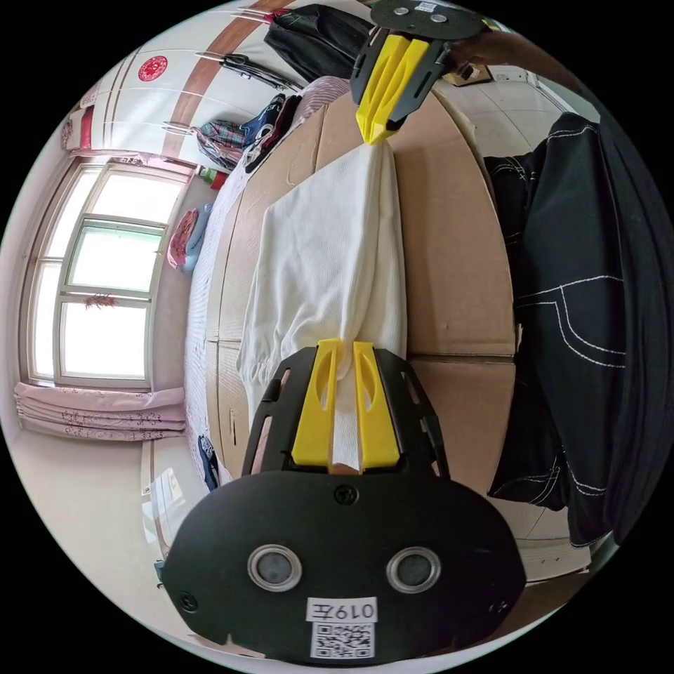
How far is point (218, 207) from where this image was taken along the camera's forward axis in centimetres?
162.3

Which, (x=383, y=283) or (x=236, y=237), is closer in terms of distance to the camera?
(x=383, y=283)

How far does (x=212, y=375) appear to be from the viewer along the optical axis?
2.962ft

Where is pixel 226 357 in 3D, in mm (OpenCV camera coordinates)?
(-455, 59, 713)

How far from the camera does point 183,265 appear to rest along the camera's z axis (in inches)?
84.33

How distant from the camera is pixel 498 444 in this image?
15.7 centimetres

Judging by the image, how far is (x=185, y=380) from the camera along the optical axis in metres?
2.30

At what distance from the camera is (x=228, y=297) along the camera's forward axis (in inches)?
29.30

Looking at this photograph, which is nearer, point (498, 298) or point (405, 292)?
point (498, 298)

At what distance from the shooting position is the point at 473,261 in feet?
0.60

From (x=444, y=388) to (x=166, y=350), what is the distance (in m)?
3.68

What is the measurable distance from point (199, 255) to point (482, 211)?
291.5cm

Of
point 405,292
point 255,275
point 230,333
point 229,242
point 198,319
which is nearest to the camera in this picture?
point 405,292

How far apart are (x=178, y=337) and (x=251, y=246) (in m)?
3.00

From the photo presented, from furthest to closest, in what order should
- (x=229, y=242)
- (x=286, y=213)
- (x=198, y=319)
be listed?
(x=198, y=319) → (x=229, y=242) → (x=286, y=213)

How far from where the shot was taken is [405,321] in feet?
0.75

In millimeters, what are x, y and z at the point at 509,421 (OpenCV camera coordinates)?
(179, 84, 153)

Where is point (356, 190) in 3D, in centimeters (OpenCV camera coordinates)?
(2.5, -23.3, 25.2)

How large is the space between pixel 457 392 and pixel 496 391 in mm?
44

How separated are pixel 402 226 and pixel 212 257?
1.71 meters

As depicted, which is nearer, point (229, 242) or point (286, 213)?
point (286, 213)

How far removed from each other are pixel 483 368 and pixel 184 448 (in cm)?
349.0

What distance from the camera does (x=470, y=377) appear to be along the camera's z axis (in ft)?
0.62
